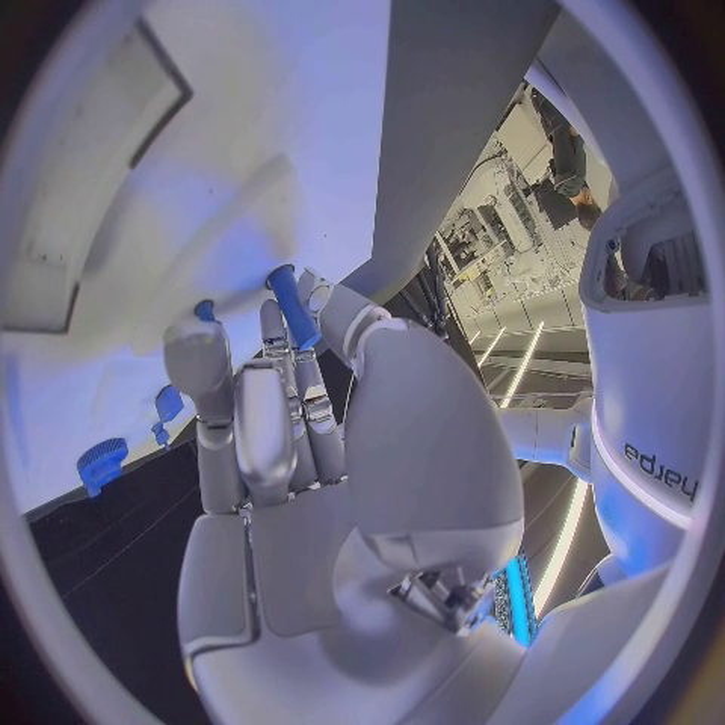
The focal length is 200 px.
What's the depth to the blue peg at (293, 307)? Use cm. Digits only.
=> 11.6
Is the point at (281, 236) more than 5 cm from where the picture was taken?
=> yes
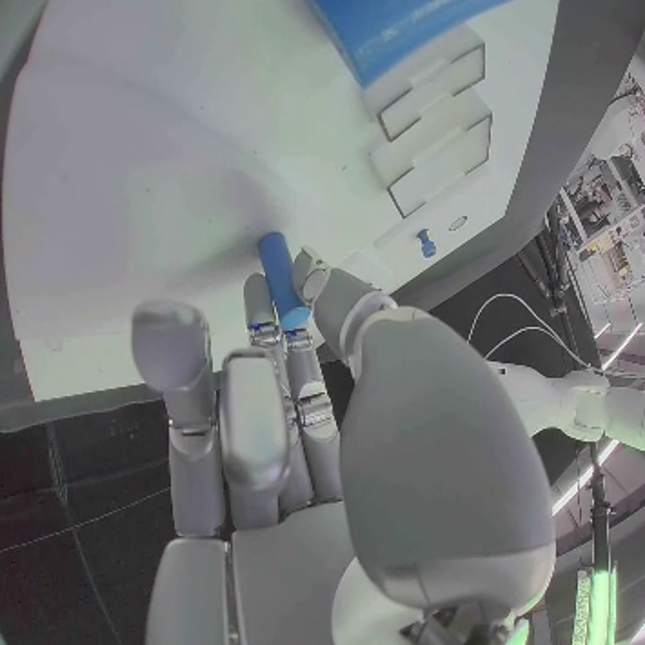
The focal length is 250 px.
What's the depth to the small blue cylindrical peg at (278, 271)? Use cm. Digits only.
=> 13.0
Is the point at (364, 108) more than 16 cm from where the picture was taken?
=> no
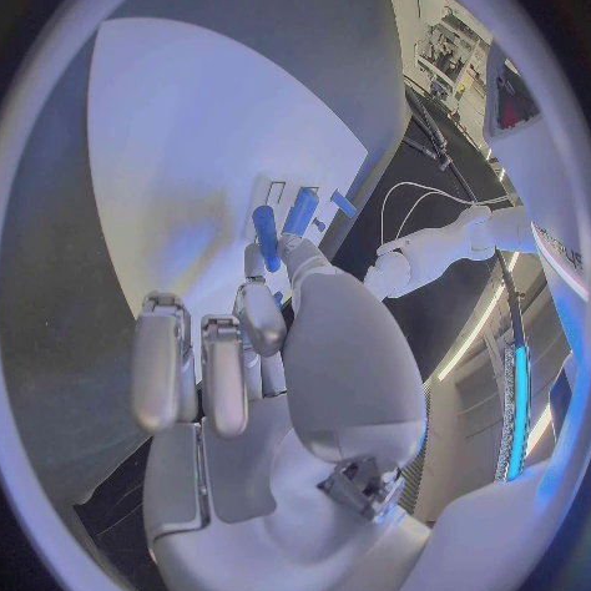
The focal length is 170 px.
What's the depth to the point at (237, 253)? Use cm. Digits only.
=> 16.4
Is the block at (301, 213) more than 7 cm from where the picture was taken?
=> yes
